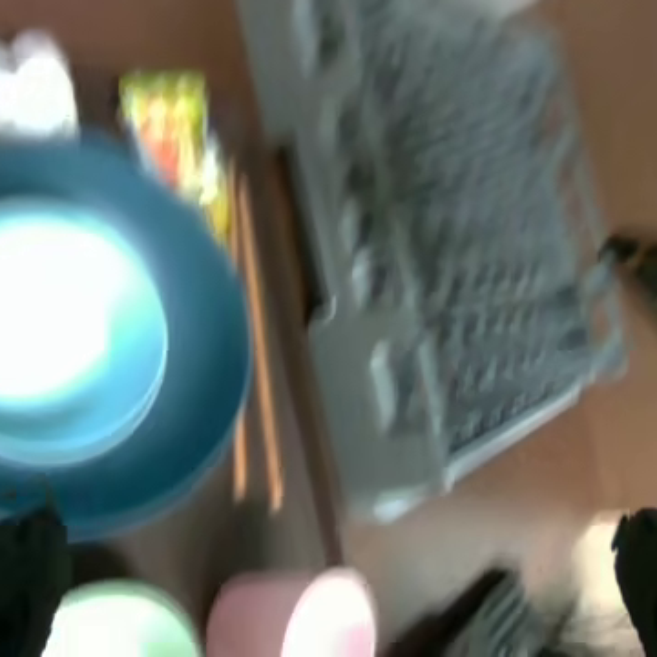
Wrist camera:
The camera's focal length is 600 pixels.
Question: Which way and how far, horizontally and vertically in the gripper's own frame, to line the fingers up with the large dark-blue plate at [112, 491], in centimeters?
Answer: left by 12.2 centimeters; down by 14.3 centimeters

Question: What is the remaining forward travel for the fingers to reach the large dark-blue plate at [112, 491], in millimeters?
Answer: 172 millimeters

